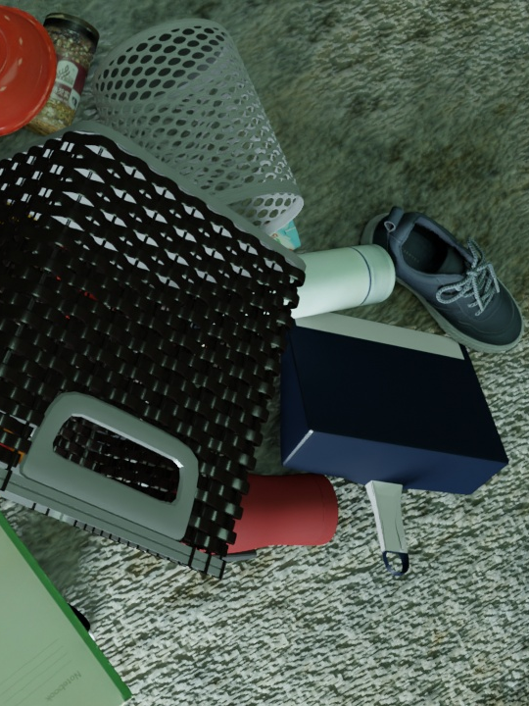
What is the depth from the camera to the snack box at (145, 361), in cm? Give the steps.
Opposite edges: (146, 312), (143, 418)
Actual size parallel to the image plane ≈ 10.6 cm
Size in pixels = √((146 - 143)² + (418 - 312)²) = 106 px
Focal length ≈ 900 px
Distance = focal length · actual size / size in pixels = 900 · 10.6 / 106 = 90.0 cm
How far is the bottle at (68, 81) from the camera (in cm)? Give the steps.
Opposite edges: (70, 14), (52, 133)
Actual size parallel to the image plane ≈ 11.6 cm
Size in pixels = √((70 - 52)² + (133 - 14)²) = 120 px
Distance = focal length · actual size / size in pixels = 900 · 11.6 / 120 = 87.0 cm
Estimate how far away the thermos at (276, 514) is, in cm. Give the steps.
Opposite edges: (234, 523), (337, 522)
Actual size parallel to the image plane ≈ 10.7 cm
Size in pixels = √((337 - 234)² + (523 - 522)²) = 103 px
Distance = focal length · actual size / size in pixels = 900 · 10.7 / 103 = 93.5 cm
